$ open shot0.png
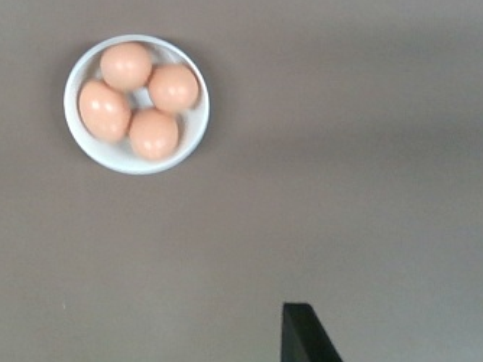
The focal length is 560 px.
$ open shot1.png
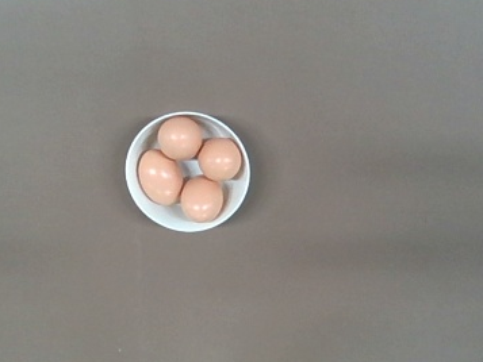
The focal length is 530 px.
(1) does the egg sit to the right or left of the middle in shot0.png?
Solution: left
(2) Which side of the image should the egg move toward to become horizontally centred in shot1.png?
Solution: right
